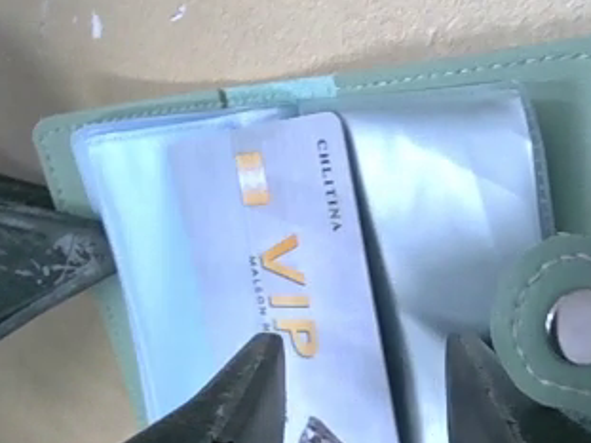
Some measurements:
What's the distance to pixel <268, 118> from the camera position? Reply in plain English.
17.0 cm, roughly.

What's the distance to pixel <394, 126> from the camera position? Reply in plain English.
14.4 cm, roughly.

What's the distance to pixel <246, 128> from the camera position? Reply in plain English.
17.2 cm, roughly.

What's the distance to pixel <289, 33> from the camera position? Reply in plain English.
17.7 cm, roughly.

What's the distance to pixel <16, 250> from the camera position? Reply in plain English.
21.9 cm, roughly.

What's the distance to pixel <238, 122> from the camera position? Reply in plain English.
17.5 cm, roughly.

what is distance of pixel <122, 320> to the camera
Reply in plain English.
The camera is 23.8 cm from pixel <122, 320>.

